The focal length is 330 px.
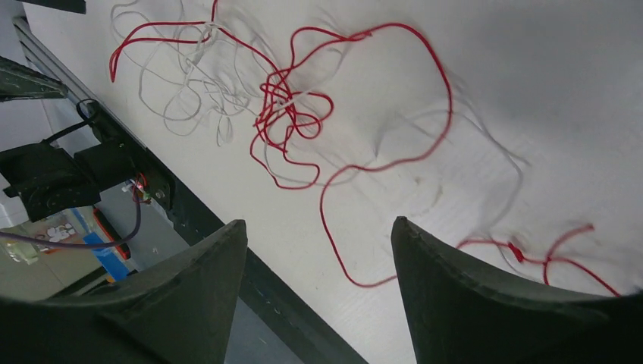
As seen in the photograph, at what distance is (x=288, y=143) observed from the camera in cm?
27.7

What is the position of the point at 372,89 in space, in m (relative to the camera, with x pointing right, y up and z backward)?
(0.034, 0.058, -0.209)

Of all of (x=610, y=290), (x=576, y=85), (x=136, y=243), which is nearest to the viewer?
(x=576, y=85)

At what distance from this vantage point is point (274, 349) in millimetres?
520

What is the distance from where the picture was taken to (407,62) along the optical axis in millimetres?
187

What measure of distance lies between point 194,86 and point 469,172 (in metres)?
0.263

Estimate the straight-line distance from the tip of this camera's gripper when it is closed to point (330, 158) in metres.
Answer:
0.114

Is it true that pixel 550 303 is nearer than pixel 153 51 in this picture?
Yes

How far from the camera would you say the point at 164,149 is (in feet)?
1.383

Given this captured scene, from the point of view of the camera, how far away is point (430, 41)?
175 millimetres

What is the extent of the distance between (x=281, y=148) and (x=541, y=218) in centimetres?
19.7

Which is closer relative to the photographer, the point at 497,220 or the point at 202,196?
the point at 497,220

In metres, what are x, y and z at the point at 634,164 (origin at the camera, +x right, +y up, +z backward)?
(0.146, 0.007, -0.148)

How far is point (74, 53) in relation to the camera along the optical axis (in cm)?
45.2

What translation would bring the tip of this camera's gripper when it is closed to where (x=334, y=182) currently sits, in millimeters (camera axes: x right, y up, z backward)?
(13, 17, -117)

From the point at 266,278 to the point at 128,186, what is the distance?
325 mm

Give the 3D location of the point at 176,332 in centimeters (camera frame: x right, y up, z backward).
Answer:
(-3.3, -3.6, -7.5)

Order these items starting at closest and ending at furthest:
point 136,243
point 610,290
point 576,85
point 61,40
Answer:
1. point 576,85
2. point 610,290
3. point 61,40
4. point 136,243

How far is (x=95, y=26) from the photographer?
1.261 ft

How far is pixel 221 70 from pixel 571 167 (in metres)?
0.264

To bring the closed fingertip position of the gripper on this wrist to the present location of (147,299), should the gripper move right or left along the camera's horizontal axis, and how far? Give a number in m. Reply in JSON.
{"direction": "left", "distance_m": 0.033}

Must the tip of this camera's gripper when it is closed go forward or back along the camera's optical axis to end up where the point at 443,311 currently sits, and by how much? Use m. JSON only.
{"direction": "back", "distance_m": 0.063}

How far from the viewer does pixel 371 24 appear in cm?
19.0

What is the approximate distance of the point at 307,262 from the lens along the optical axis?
0.341 meters

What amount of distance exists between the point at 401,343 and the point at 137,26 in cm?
41.2

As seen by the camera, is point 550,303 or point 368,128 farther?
point 368,128

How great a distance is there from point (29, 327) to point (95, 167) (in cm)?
48.9
